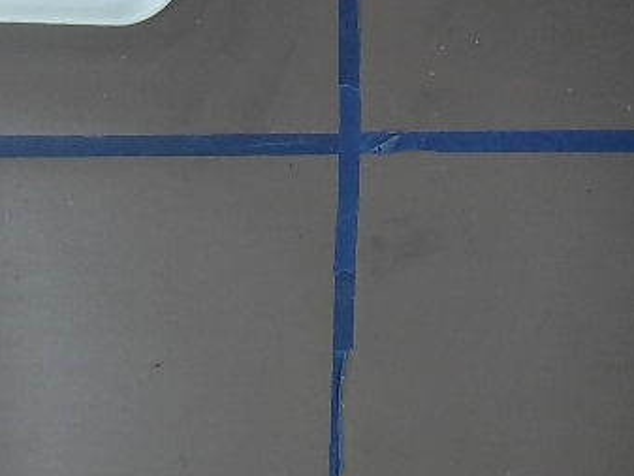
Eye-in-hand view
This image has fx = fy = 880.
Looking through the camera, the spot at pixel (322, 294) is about 0.429 meters away.
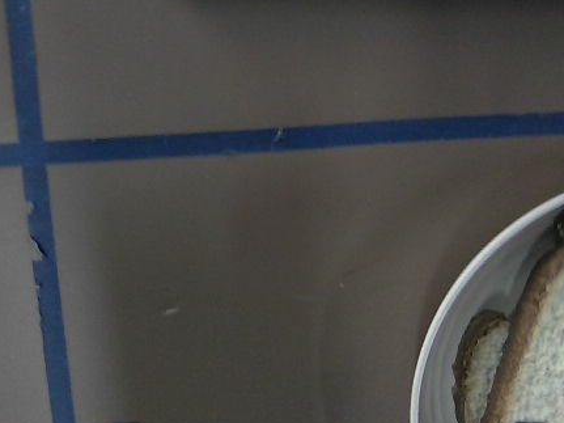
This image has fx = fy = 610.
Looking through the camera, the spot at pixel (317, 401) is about 0.276 meters away.
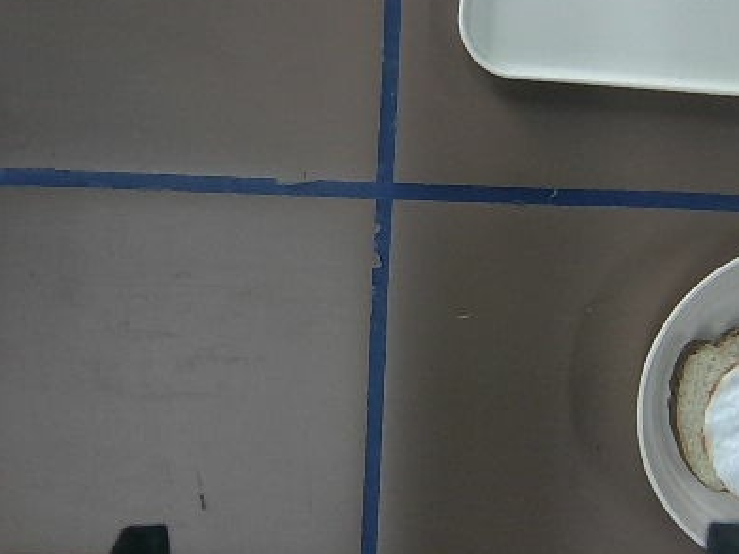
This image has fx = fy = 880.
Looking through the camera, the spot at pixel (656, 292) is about 0.527 meters away.
